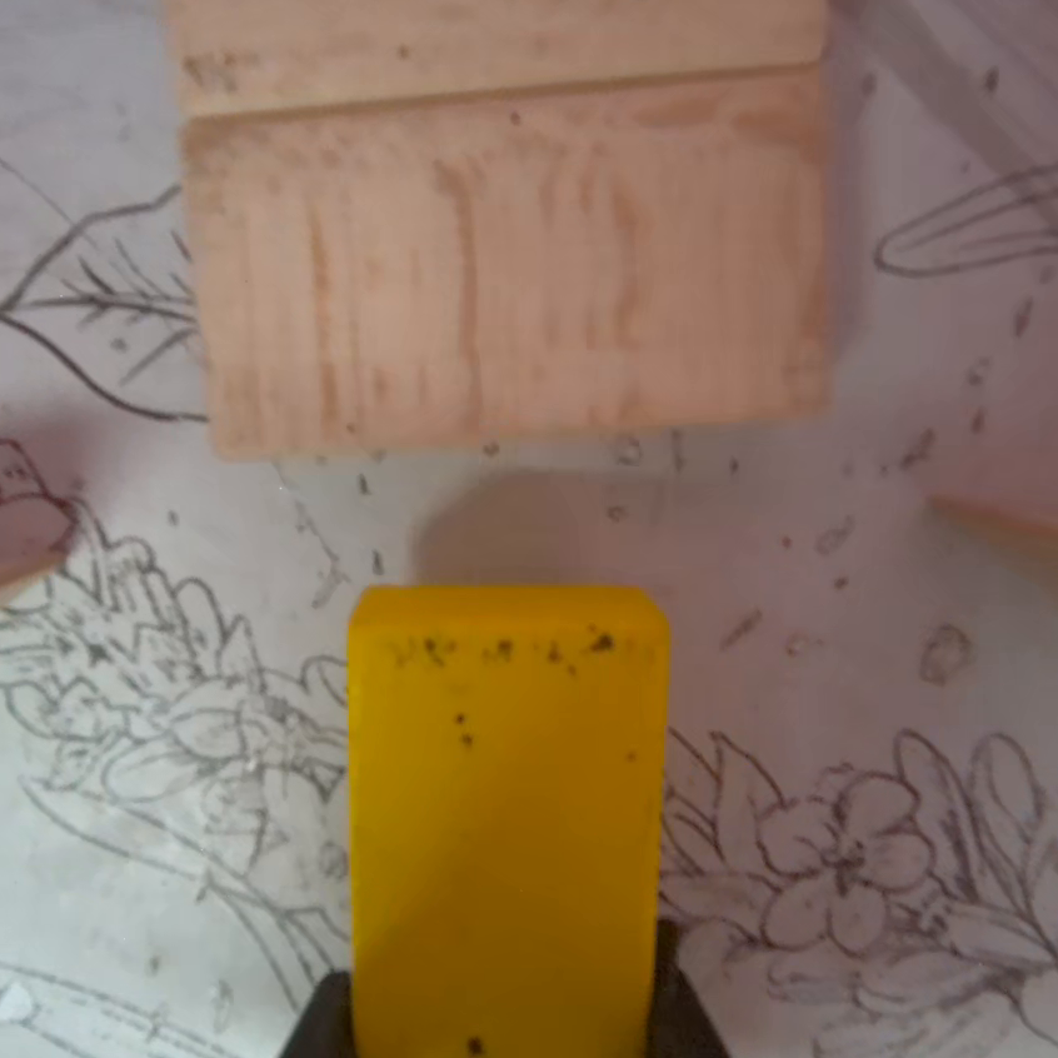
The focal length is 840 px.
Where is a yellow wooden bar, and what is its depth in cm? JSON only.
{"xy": [507, 683], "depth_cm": 7.7}
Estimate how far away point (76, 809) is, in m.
0.103
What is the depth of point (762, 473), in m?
0.095
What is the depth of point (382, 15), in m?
0.075
